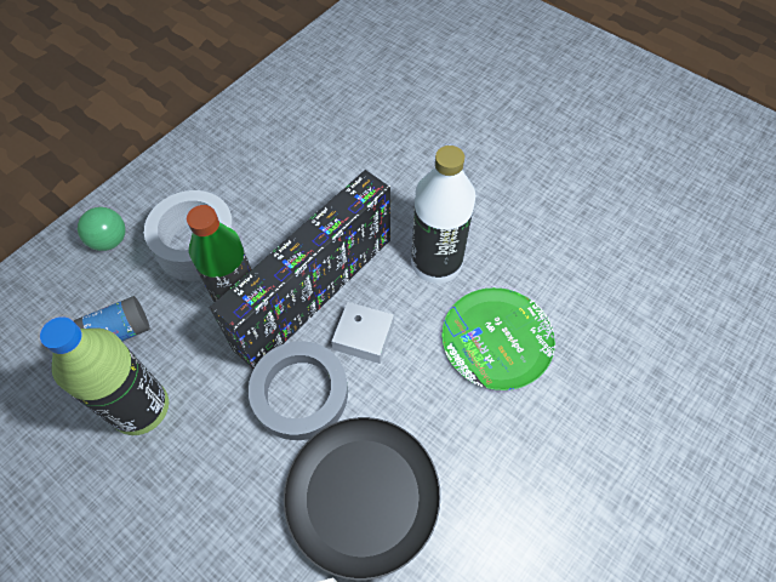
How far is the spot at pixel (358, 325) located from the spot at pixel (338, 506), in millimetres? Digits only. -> 204
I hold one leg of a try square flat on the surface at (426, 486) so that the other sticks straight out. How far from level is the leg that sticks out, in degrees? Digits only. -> 66
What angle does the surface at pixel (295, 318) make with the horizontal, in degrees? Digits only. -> 90
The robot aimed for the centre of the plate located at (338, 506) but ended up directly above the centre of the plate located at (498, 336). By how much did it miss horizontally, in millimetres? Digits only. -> 245
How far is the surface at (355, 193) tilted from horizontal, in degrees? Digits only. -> 0
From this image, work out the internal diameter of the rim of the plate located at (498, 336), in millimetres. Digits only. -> 133
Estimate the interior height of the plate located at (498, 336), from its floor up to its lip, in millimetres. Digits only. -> 7
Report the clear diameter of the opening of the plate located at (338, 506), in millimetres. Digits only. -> 162
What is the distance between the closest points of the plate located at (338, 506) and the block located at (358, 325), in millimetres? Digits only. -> 72
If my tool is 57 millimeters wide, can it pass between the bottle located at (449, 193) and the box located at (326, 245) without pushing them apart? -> No.
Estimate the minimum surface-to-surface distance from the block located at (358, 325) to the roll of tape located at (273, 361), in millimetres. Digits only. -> 10
